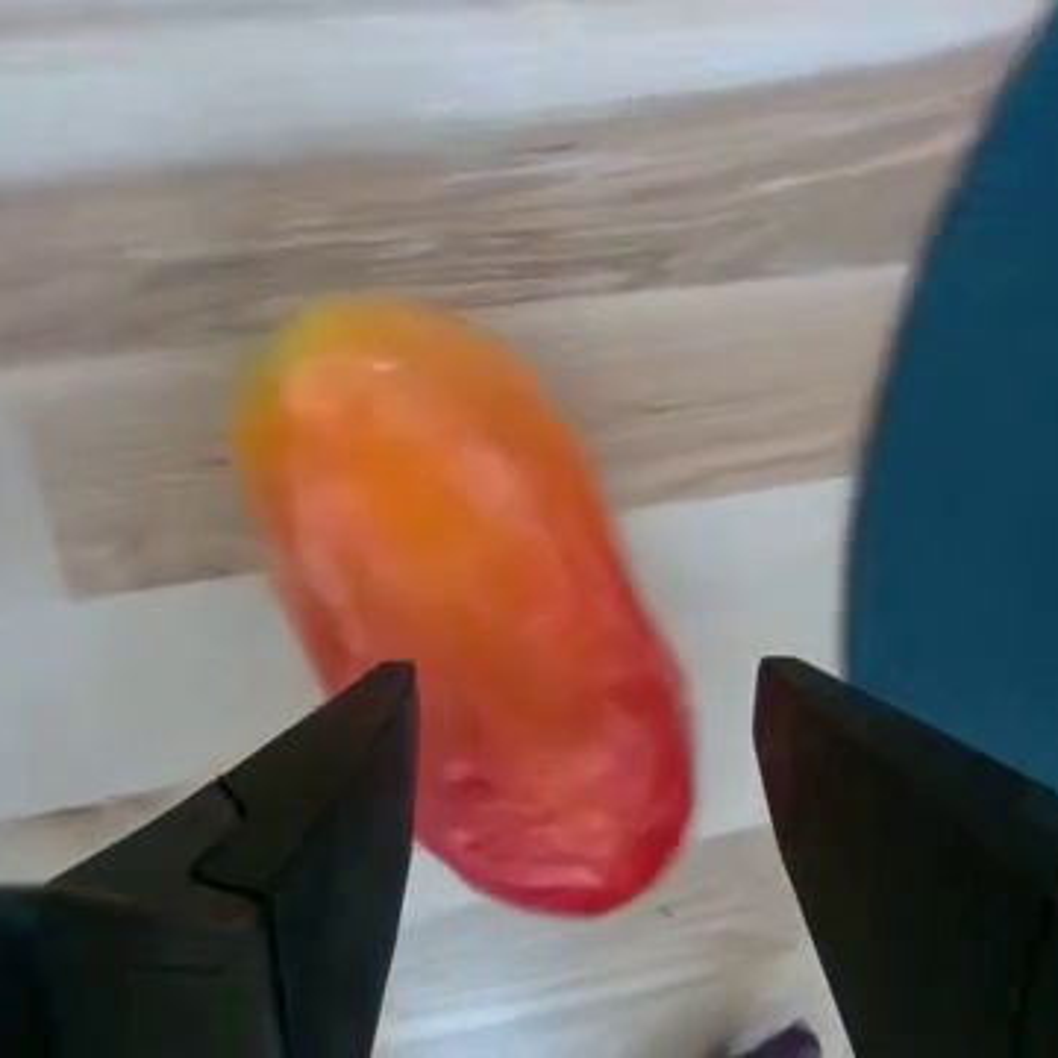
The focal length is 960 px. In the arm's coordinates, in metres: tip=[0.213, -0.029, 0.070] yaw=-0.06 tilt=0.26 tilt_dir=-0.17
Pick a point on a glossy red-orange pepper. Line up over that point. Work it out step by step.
Glossy red-orange pepper: at (448, 568)
Going straight down, the gripper lands at: (500, 570)
Offset right in the picture ≈ -0.008 m
Offset up in the picture ≈ 0.001 m
Picture right, in the arm's axes = (cos(yaw), sin(yaw)) = (cos(-0.06), sin(-0.06)) = (0.998, -0.060)
Picture up, in the arm's axes = (-sin(yaw), cos(yaw)) = (0.060, 0.998)
Move = offset right * picture right + offset up * picture up = -0.008 * (0.998, -0.060) + 0.001 * (0.060, 0.998) = (-0.008, 0.001) m
Goal = tip + move = (0.213, -0.029) + (-0.008, 0.001) = (0.205, -0.028) m
Length of the move = sqrt((-0.008)^2 + 0.001^2) = 0.008 m
Already lined up (within 0.02 m)? 0.008 < 0.02, so yes
